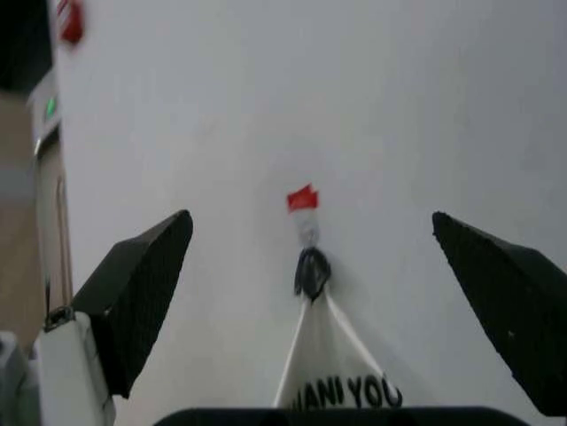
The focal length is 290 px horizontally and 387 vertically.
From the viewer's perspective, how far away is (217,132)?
62.2 cm

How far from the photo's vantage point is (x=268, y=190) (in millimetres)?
555

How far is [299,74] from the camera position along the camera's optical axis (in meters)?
0.535

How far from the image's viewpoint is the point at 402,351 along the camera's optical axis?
0.429 m

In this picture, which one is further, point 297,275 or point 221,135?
point 221,135

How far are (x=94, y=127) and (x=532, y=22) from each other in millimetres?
1000

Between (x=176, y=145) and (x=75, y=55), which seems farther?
(x=75, y=55)

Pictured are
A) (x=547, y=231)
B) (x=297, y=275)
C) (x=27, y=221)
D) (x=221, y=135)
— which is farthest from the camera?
(x=27, y=221)

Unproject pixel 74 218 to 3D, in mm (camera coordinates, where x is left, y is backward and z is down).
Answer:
(629, -878, 6)

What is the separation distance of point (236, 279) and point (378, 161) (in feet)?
1.042

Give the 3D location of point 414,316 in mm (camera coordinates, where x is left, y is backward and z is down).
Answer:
(-197, -424, 111)

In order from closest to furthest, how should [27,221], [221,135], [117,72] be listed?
1. [221,135]
2. [117,72]
3. [27,221]

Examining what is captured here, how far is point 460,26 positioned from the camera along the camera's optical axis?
413mm

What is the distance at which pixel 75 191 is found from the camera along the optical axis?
2.894ft

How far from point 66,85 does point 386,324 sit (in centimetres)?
110.3

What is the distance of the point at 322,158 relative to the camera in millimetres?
505

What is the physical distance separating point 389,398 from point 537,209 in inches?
10.33

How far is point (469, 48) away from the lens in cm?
40.6

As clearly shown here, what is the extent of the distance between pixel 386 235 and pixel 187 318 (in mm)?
443

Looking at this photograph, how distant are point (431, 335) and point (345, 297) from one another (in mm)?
129

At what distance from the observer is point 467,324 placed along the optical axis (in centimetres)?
39.2

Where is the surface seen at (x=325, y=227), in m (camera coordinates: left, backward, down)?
(-0.077, -0.496, 0.015)

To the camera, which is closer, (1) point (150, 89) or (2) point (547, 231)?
(2) point (547, 231)
